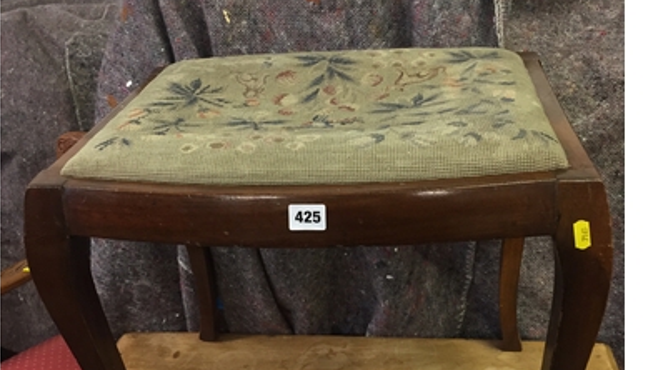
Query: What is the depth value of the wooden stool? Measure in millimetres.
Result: 887
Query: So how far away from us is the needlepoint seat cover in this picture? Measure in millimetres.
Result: 1009
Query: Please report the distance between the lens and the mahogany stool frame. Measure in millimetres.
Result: 893
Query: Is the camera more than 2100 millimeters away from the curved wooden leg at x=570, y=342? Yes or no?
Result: No.
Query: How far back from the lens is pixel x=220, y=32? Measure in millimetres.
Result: 1316
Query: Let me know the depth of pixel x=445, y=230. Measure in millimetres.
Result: 891
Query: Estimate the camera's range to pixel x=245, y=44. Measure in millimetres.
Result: 1324
